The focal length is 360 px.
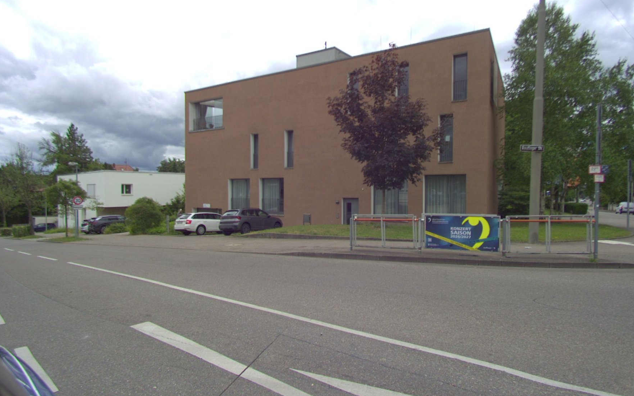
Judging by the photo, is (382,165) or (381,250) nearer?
(381,250)

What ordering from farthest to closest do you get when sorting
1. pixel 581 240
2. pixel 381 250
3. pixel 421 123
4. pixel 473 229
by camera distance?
1. pixel 421 123
2. pixel 581 240
3. pixel 381 250
4. pixel 473 229

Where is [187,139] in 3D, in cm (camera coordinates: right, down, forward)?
(-1086, -477, 3003)

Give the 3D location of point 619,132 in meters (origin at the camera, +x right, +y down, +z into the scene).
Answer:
(14.77, -3.10, 17.82)

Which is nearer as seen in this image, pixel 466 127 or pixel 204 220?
pixel 466 127

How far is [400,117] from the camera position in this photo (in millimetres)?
14575

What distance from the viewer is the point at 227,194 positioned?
2786 centimetres

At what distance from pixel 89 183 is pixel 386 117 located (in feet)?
162

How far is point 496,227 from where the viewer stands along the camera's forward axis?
9.24 metres

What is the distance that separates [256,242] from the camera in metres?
15.0

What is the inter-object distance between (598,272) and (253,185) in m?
21.9

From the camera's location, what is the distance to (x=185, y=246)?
602 inches

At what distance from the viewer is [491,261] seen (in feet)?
29.0

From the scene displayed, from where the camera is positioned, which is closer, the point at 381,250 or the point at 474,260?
the point at 474,260

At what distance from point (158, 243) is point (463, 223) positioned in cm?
1421

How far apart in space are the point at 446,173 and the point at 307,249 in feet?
39.0

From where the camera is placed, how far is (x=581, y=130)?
723 inches

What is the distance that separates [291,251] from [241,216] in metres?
9.22

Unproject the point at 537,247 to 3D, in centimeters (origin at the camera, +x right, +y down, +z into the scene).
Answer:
(618, 136, 1020)

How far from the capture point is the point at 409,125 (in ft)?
53.3

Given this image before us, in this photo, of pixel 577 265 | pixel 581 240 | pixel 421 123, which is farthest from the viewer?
pixel 421 123

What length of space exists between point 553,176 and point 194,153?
81.2 feet

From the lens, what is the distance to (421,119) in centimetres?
1584
